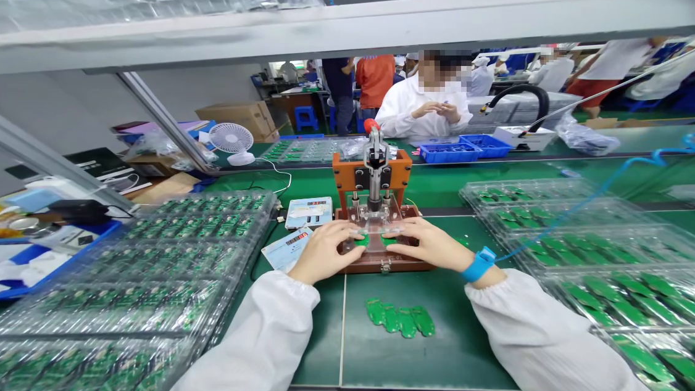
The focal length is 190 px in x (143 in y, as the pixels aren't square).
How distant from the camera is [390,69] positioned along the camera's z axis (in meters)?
1.96

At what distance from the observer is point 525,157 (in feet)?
2.66

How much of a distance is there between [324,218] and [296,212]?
8.2 cm

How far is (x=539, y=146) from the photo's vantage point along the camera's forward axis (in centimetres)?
80.3

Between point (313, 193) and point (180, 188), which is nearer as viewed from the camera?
point (313, 193)

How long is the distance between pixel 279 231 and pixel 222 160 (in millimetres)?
691

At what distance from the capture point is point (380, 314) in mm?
334

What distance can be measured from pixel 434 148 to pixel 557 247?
59.7 centimetres

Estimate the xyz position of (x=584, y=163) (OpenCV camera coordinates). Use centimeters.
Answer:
(98.9, -17.5, 77.2)

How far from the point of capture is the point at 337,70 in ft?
6.92

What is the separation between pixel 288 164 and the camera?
83.1 centimetres

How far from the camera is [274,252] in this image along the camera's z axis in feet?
1.42

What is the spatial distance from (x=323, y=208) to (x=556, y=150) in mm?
1068

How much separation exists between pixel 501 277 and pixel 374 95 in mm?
2631

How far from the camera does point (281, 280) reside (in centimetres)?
29.1

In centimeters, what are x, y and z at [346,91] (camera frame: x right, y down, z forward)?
(-0.9, -175.0, 232.4)

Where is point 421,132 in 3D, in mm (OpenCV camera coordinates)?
(409, -465, 1031)

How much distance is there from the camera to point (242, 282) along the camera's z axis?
401mm

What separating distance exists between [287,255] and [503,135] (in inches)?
40.98

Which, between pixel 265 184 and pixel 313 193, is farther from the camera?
pixel 265 184

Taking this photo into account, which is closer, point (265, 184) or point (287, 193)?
point (287, 193)
